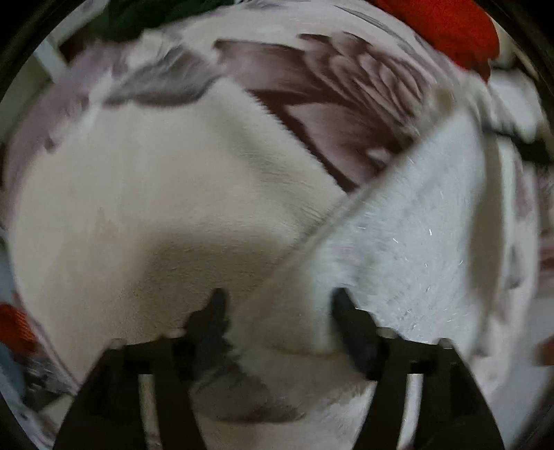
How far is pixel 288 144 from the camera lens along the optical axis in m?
0.138

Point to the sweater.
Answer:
(416, 242)

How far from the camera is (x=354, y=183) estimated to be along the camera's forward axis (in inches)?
5.47

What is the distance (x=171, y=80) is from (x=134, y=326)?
0.192 meters

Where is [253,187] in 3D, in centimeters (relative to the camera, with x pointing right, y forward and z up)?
(-1.5, 13.5, 3.0)

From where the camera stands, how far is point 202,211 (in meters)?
0.130

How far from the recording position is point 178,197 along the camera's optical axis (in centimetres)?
12.9

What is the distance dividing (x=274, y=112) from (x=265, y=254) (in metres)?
0.100

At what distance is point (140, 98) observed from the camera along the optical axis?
123 mm

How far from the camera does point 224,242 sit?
128 millimetres

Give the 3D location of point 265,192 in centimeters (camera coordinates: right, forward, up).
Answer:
(-0.7, 13.6, 2.6)

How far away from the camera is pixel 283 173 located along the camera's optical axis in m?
0.138

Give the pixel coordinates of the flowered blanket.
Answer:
(328, 104)

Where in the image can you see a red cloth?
(446, 27)

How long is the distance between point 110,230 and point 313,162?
0.156 meters

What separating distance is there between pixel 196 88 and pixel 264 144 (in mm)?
74

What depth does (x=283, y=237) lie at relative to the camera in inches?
5.16
